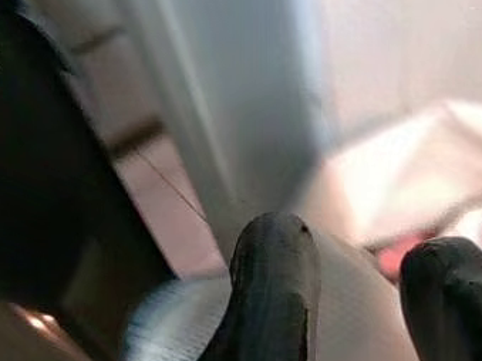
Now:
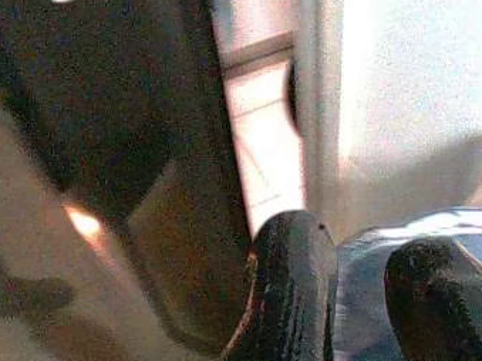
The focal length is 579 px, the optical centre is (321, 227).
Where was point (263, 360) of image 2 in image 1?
on the gripper
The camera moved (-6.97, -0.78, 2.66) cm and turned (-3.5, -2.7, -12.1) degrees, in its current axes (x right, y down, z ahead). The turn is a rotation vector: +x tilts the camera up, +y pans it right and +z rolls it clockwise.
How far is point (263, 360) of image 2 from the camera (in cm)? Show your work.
In image 1: it moves with the camera, so can't triangulate
Depth: about 6.5 cm
